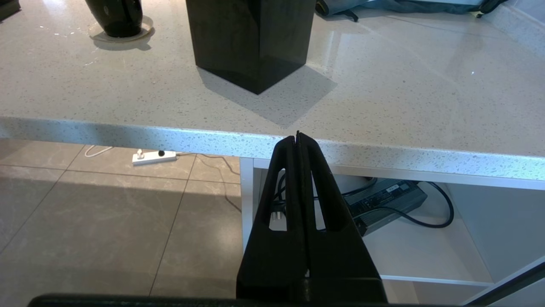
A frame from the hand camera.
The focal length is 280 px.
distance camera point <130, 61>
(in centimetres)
roughly 43.7 centimetres
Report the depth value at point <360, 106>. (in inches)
roughly 15.4 inches
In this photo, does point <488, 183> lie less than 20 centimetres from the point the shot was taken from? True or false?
false
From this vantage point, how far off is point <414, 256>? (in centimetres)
roughly 65.0 centimetres
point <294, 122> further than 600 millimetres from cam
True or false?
false
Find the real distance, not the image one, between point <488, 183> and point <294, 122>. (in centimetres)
roughly 28.4 centimetres
